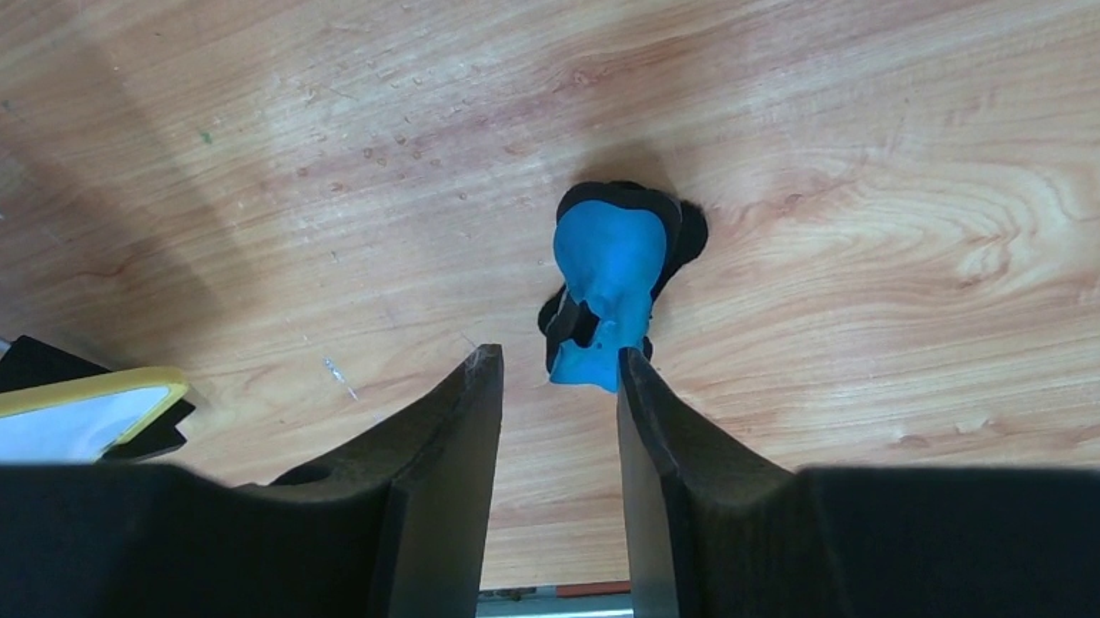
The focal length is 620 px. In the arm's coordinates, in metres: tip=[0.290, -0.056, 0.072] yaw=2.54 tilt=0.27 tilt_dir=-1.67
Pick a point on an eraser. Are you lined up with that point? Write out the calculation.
Eraser: at (609, 284)
Where the gripper would land: (580, 279)
Offset right in the picture ~ 0.008 m
Offset up in the picture ~ -0.002 m
Picture right, in the arm's axes = (cos(yaw), sin(yaw)) = (cos(2.54), sin(2.54)) = (-0.824, 0.566)
Picture up, in the arm's axes = (-sin(yaw), cos(yaw)) = (-0.566, -0.824)
Move = offset right * picture right + offset up * picture up = 0.008 * (-0.824, 0.566) + (-0.002) * (-0.566, -0.824) = (-0.005, 0.006) m
Target = tip + move = (0.290, -0.056) + (-0.005, 0.006) = (0.285, -0.050) m
Length of the move = sqrt((-0.005)**2 + 0.006**2) = 0.008 m
Lined up (within 0.02 m)? 0.008 < 0.02, so yes
